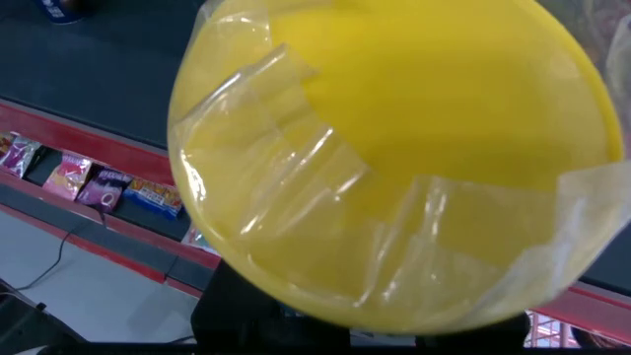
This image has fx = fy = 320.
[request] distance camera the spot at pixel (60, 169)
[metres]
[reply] 0.847
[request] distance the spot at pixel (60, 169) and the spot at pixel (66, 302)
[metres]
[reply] 0.598
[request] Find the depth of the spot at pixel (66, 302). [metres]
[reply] 1.153
